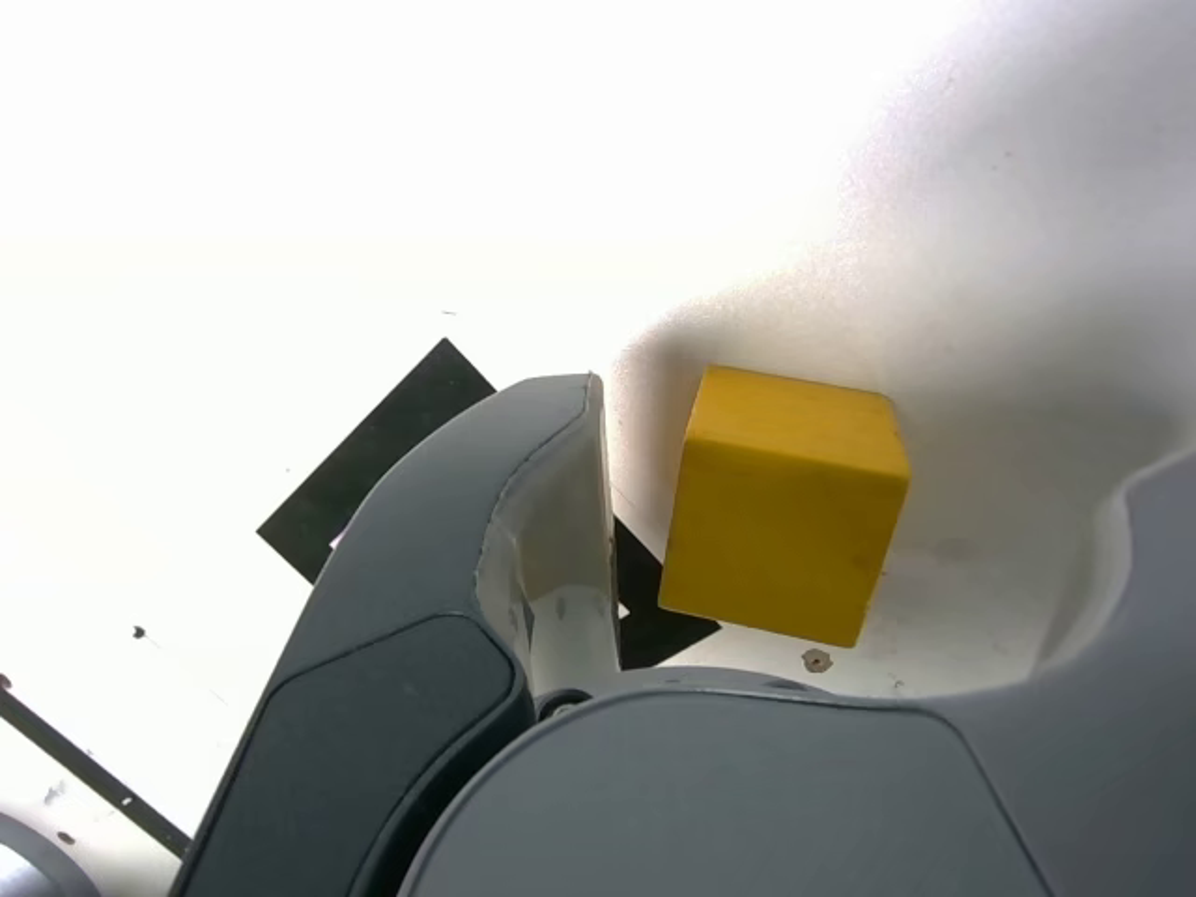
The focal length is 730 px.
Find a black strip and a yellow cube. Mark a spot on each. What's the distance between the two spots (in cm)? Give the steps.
Black strip: at (163, 840), depth ~ 32.2 cm
Yellow cube: at (795, 468), depth ~ 13.0 cm
Offset in the image plane ~ 28.5 cm
Depth offset = 32.2 - 13.0 = 19.2 cm
Straight-line distance = sqrt(offset in the image plane**2 + depth offset**2) = sqrt(28.5**2 + 19.2**2) = 34.4 cm
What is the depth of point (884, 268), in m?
0.150
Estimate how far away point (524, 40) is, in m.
0.148
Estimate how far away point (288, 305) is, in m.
0.188
